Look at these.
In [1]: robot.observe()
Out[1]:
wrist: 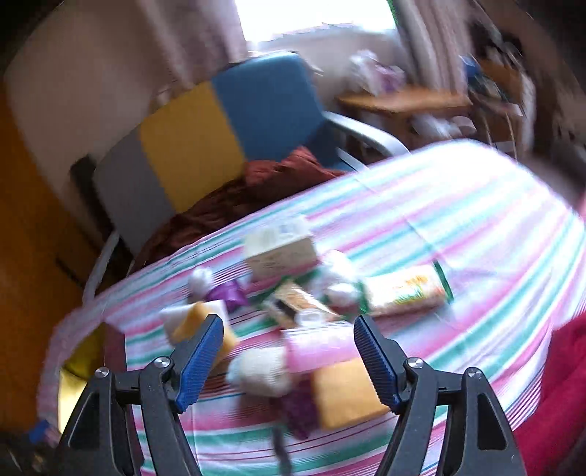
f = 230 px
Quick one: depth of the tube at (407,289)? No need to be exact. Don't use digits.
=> twenty-two centimetres
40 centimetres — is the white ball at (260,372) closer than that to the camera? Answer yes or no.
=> yes
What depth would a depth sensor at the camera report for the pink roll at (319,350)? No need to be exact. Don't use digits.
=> eighteen centimetres
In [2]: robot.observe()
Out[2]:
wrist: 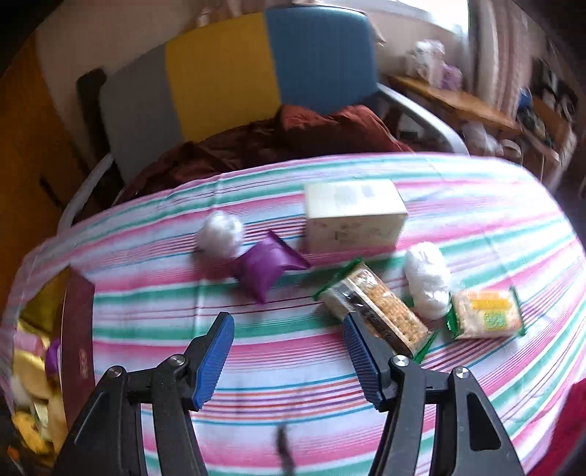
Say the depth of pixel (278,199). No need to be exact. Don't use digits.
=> twenty-eight centimetres
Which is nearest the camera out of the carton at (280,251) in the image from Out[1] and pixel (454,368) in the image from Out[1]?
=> pixel (454,368) in the image from Out[1]
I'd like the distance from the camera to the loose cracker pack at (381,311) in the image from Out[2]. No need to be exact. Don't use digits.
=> seventeen centimetres
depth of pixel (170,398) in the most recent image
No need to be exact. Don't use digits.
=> five centimetres
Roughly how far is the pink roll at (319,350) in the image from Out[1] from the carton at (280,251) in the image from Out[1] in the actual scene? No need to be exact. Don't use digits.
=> fifteen centimetres
